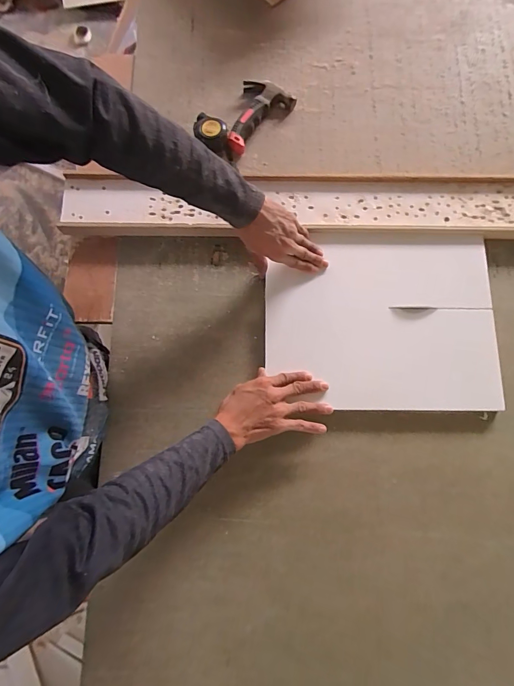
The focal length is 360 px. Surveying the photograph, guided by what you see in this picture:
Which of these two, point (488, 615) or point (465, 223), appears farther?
point (465, 223)

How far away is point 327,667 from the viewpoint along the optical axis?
1.711 ft

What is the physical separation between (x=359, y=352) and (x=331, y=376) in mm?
64

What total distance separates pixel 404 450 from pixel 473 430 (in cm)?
12.1

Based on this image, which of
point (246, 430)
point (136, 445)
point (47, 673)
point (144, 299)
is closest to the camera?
point (246, 430)

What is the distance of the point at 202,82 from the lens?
2.350 feet

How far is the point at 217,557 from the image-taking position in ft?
1.81

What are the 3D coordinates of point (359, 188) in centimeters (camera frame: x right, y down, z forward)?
(18.8, -28.3, 66.1)

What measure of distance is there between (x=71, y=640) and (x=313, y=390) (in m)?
1.22

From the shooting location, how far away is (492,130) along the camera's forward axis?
2.309ft

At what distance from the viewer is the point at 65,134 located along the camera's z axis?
1.144 ft

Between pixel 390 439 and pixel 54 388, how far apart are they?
0.50 meters

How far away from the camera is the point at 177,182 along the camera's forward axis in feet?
1.53

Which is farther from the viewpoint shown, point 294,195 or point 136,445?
point 294,195

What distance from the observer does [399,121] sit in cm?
71.1

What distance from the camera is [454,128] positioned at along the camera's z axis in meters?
0.70

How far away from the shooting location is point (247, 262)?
0.65 metres

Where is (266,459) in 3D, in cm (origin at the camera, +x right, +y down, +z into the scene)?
(1.5, 18.9, 58.2)

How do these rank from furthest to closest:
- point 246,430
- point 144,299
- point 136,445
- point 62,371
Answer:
point 144,299 → point 136,445 → point 246,430 → point 62,371

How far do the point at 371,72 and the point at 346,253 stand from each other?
1.318ft

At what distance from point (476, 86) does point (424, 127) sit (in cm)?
14.1

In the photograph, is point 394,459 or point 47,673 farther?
point 47,673

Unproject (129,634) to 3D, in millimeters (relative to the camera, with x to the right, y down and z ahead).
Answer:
(-185, 424, 525)
